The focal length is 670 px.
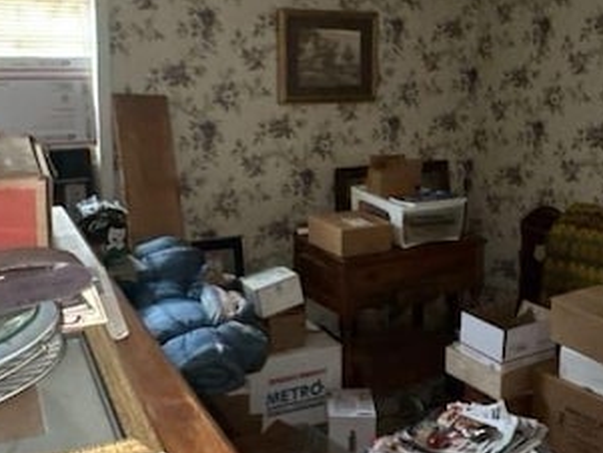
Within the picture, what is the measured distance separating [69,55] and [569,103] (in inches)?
90.7

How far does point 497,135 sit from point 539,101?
1.13 feet

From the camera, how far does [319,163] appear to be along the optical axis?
336cm

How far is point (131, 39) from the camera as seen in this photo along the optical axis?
2826mm

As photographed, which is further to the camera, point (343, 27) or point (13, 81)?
point (343, 27)

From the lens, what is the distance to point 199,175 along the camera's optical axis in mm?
3093

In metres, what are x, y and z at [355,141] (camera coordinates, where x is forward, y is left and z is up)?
(3.43, -0.28, 0.45)

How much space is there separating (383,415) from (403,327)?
0.54 metres

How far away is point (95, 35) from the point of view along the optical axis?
2.77m

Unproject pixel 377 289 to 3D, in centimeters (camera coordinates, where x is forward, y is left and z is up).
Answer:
(297, -34, -27)

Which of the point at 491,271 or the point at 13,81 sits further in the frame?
the point at 491,271

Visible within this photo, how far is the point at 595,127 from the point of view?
3.03m

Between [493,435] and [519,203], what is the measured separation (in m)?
1.72

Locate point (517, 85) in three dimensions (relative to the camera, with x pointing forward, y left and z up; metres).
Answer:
(3.40, -1.14, 0.74)

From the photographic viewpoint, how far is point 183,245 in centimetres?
267

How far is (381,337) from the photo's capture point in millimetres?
3261

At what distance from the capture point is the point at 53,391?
25.0 inches

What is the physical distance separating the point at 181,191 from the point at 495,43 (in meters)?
1.85

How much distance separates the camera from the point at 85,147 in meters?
2.86

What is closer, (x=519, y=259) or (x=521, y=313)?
(x=521, y=313)

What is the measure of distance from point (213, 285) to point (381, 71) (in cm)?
152
